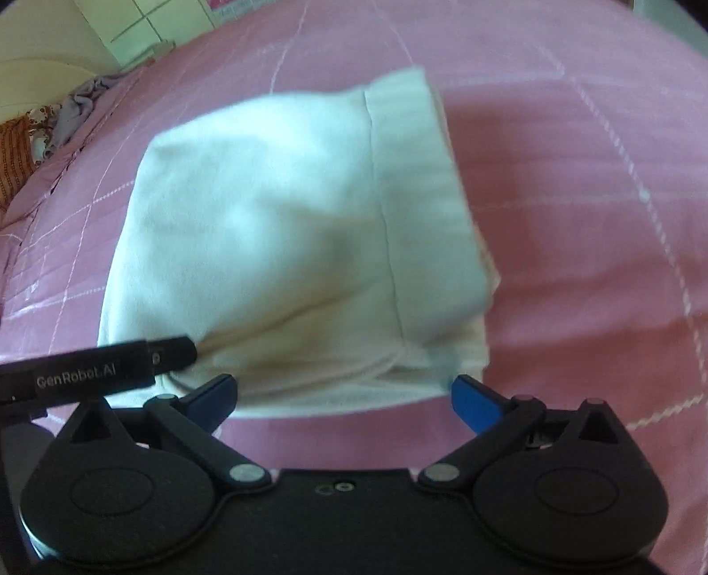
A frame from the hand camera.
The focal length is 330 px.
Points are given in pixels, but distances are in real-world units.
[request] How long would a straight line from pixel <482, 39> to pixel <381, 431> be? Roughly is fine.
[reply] I get 39 cm.
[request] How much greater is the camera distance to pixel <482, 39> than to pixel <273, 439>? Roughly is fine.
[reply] Pixel <482, 39> is 12 cm farther back.
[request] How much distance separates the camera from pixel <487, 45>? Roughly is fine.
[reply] Around 26 cm.
